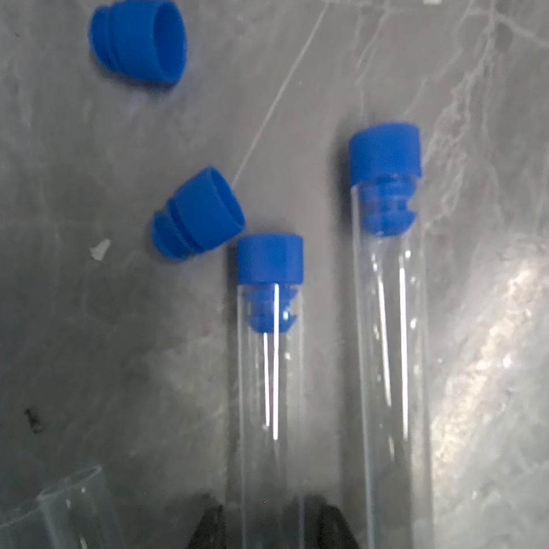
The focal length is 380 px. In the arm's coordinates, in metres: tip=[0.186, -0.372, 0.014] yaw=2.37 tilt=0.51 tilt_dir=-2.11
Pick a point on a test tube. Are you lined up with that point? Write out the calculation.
Test tube: at (270, 255)
Going straight down, the gripper lands at: (280, 521)
Gap right in the picture ≈ -0.001 m
Gap up in the picture ≈ 0.061 m
Picture right, in the arm's axes = (cos(yaw), sin(yaw)) = (cos(2.37), sin(2.37)) = (-0.717, 0.697)
Picture up, in the arm's axes = (-sin(yaw), cos(yaw)) = (-0.697, -0.717)
Move = gap right × picture right + gap up × picture up = -0.001 × (-0.717, 0.697) + 0.061 × (-0.697, -0.717) = (-0.042, -0.044) m
Target = tip + move = (0.186, -0.372) + (-0.042, -0.044) = (0.144, -0.416) m
Distance to move = √((-0.042)² + (-0.044)²) = 0.061 m
Lined up (within 0.02 m)? 0.061 ≥ 0.02, so no
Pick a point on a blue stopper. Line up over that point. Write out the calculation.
Blue stopper: at (137, 29)
Going straight down, the gripper lands at: (280, 521)
Gap right in the picture ≈ -0.029 m
Gap up in the picture ≈ 0.109 m
Picture right, in the arm's axes = (cos(yaw), sin(yaw)) = (cos(2.37), sin(2.37)) = (-0.717, 0.697)
Picture up, in the arm's axes = (-sin(yaw), cos(yaw)) = (-0.697, -0.717)
Move = gap right × picture right + gap up × picture up = -0.029 × (-0.717, 0.697) + 0.109 × (-0.697, -0.717) = (-0.055, -0.098) m
Target = tip + move = (0.186, -0.372) + (-0.055, -0.098) = (0.131, -0.470) m
Distance to move = √((-0.055)² + (-0.098)²) = 0.112 m
Already lined up (within 0.02 m)? 0.112 ≥ 0.02, so no
